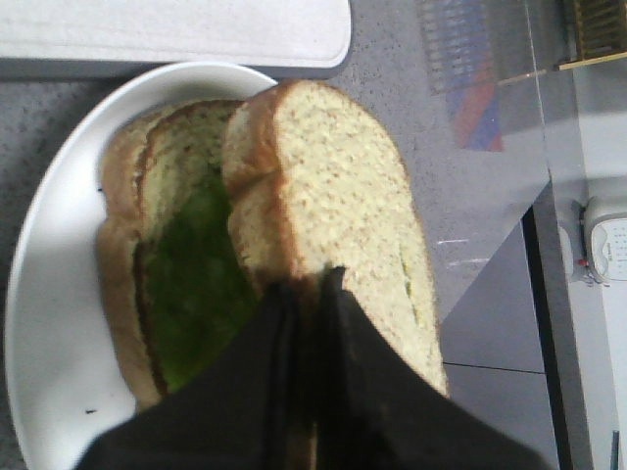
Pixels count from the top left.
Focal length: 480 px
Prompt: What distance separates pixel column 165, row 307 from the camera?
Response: 5.9 in, roughly.

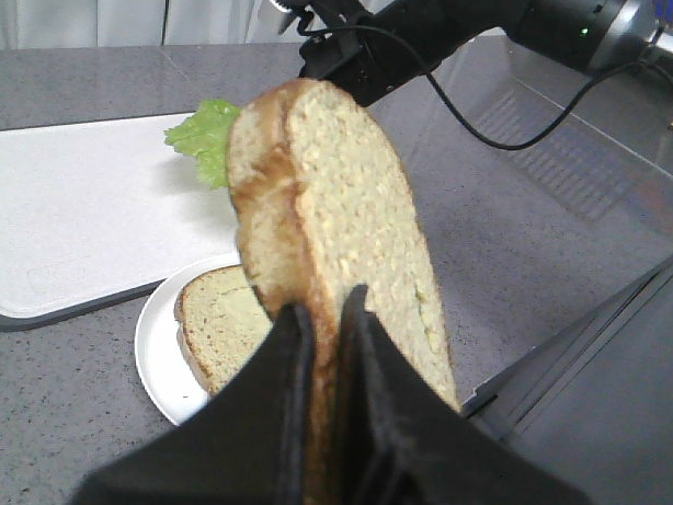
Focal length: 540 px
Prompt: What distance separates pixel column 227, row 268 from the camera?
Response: 17.9 in, roughly.

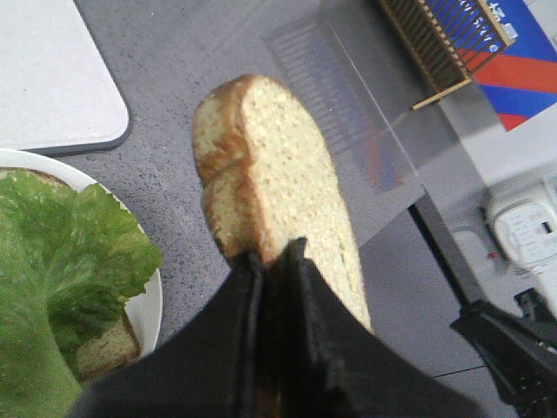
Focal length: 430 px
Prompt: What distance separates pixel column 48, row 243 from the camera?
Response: 10.1 in, roughly.

